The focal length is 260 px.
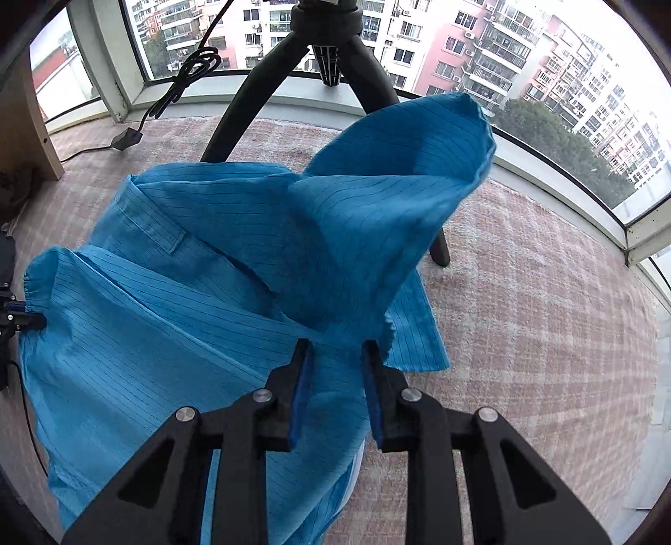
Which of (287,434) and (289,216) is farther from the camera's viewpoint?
(289,216)

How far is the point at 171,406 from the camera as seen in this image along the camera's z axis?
4.34 inches

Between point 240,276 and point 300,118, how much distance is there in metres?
0.19

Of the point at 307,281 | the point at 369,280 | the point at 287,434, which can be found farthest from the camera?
the point at 307,281

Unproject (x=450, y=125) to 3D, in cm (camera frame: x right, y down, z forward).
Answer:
(4.9, -6.5, 8.6)

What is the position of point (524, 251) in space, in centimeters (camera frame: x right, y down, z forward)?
(18.4, -2.8, 19.9)

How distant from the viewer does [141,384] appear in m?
0.11

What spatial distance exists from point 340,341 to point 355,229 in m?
0.06

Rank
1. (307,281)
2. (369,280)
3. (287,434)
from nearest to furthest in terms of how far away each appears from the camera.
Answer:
(287,434) → (369,280) → (307,281)

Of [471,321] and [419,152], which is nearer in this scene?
[419,152]

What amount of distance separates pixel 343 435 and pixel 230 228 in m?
0.12

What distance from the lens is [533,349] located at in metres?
0.17

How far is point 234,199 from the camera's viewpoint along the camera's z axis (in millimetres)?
128

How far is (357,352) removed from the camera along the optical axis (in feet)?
0.39

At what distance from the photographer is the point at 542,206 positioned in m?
0.22

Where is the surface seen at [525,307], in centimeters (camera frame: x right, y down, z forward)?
(16.9, 2.3, 18.1)

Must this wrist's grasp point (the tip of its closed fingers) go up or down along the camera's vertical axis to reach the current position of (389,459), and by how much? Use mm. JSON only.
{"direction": "down", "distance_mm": 82}

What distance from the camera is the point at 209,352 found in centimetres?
12.2

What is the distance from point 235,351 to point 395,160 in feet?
0.41

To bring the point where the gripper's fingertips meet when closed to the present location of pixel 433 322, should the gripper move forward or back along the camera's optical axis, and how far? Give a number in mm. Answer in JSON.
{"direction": "forward", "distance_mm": 39}

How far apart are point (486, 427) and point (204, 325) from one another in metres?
0.14

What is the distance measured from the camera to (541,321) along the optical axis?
0.18m

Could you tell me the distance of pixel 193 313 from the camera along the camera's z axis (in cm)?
13.0

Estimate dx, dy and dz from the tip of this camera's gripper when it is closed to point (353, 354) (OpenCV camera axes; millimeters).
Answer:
(8, -1, -9)

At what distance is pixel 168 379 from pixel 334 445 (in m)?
0.10

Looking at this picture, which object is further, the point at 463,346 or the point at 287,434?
the point at 463,346

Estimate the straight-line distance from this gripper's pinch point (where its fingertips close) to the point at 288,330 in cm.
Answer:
2.7
